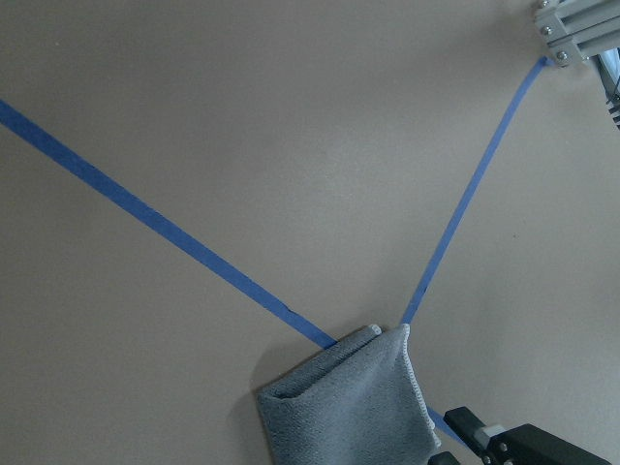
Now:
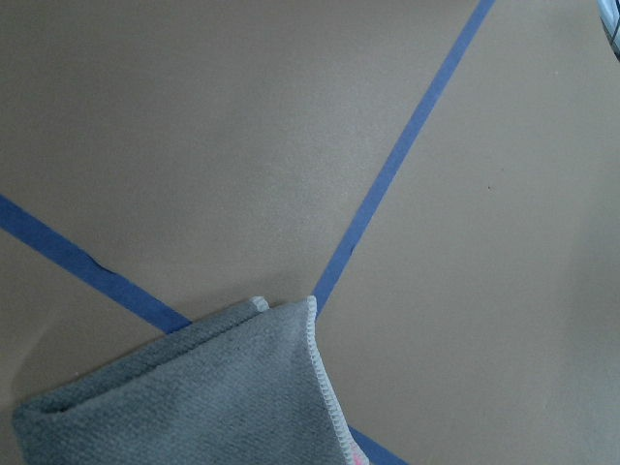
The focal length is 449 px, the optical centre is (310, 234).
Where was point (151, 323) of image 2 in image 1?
[315, 342]
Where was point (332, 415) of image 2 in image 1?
[418, 396]
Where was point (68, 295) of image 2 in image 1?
[274, 329]
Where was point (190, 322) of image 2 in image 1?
[336, 341]
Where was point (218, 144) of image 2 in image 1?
[349, 228]
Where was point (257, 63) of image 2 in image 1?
[370, 171]
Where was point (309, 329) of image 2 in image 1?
[403, 344]
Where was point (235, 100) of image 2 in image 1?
[359, 198]
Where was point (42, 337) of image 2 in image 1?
[262, 353]
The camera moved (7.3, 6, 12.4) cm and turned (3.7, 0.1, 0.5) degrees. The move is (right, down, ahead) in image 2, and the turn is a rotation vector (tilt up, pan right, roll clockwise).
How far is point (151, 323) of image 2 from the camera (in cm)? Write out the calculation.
In image 1: (315, 342)
Lens distortion: small
Corrected for the turn = (315, 342) rotated by (-3.7, -0.1, -0.5) degrees = (315, 373)
Shift in x = 315 - 151 = 164 px
Pixels from centre = 315 - 310 = 5 px
Depth = (focal length × move right - pixels from centre × move ahead) / shift = (449 × 7.3 - 5 × 12.4) / 164 = (3277.7 - 62) / 164 = 3215.7 / 164 = 19.6 cm
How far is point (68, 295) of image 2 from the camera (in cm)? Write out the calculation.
In image 1: (274, 329)
Lens distortion: small
Corrected for the turn = (274, 329) rotated by (-3.7, -0.1, -0.5) degrees = (274, 360)
Shift in x = 274 - 68 = 206 px
Pixels from centre = 274 - 310 = -36 px
Depth = (focal length × move right - pixels from centre × move ahead) / shift = (449 × 7.3 - (-36) × 12.4) / 206 = (3277.7 - (-446.4)) / 206 = 3724.1 / 206 = 18.1 cm
